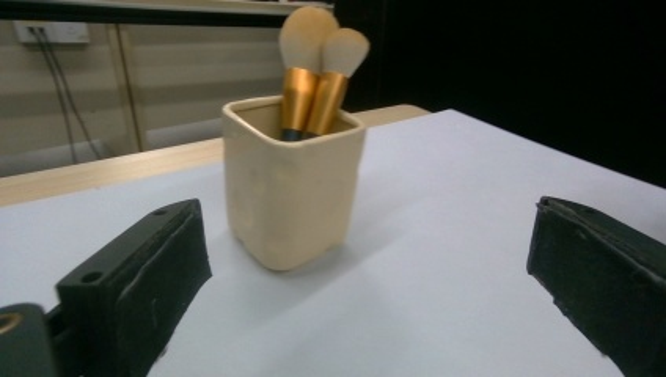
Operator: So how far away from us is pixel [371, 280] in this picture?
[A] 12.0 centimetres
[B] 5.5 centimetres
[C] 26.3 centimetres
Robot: C
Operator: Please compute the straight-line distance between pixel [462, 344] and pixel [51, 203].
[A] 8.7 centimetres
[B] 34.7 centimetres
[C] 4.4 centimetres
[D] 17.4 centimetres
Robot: B
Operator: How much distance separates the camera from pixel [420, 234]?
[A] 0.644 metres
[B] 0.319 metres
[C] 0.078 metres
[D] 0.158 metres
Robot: B
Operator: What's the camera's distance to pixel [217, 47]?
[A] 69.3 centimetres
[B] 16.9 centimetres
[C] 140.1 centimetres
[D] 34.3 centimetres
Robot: C
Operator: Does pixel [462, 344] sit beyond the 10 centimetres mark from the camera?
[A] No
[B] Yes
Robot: B
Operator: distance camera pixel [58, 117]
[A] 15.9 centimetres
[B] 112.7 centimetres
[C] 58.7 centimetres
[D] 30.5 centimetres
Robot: B
